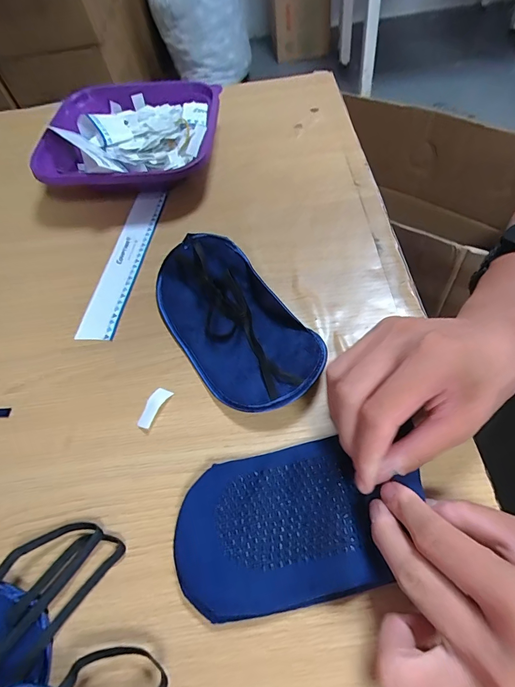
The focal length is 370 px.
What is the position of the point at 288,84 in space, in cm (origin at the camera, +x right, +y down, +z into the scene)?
(4.5, -34.5, 53.2)

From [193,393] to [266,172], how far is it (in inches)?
10.93

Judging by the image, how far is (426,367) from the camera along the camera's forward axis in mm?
176

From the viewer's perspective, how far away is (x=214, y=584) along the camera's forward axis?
195mm

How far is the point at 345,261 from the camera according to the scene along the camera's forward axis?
1.115ft

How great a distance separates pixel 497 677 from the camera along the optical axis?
0.384 ft

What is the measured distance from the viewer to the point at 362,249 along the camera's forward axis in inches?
13.58

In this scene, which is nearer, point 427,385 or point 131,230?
point 427,385

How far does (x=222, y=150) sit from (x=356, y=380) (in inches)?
14.53

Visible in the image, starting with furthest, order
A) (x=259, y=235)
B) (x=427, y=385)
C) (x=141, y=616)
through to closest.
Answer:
(x=259, y=235) > (x=141, y=616) > (x=427, y=385)

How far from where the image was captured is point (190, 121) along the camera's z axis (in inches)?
16.64

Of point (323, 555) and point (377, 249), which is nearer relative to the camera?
point (323, 555)

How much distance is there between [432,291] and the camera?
2.274 feet

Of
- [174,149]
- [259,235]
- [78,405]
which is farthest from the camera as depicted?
[174,149]

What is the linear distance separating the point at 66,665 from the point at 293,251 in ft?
1.103

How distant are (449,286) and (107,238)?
56.2 cm

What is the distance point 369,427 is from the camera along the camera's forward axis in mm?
181

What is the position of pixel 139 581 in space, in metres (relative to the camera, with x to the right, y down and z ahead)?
(-0.069, 0.141, 0.210)

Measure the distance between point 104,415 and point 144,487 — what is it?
6.7 cm

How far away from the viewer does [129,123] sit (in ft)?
1.448

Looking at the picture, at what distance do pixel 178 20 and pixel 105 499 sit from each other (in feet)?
6.933

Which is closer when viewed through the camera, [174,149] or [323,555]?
[323,555]

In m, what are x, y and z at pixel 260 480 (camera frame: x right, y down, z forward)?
(0.002, 0.088, 0.229)
